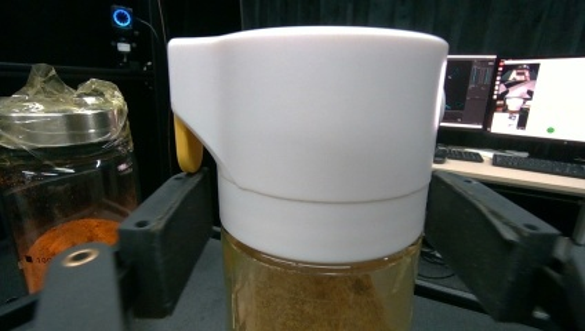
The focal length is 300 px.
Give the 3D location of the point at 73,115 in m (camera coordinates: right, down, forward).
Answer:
(-0.091, -0.021, 0.124)

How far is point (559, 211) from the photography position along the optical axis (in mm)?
1297

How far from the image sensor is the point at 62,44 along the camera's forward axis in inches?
37.46

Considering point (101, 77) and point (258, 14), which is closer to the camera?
point (101, 77)

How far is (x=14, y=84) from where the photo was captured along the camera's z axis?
2.785 ft

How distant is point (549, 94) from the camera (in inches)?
62.49

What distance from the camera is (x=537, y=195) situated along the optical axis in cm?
128.0

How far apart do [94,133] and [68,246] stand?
0.053m

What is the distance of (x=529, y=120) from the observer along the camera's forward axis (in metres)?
1.653

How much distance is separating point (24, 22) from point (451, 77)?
6.565 feet

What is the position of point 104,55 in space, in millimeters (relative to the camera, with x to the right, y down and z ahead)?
(-672, -391, 1063)

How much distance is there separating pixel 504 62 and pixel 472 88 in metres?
0.200

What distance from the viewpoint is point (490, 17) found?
73.55 inches

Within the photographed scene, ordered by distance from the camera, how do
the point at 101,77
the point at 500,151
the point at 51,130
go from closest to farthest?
1. the point at 51,130
2. the point at 101,77
3. the point at 500,151

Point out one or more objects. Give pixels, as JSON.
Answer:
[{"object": "white-capped jar", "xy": [308, 138]}]

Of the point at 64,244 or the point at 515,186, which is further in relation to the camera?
the point at 515,186

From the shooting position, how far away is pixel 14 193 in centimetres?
12.4

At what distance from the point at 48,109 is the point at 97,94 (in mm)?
23
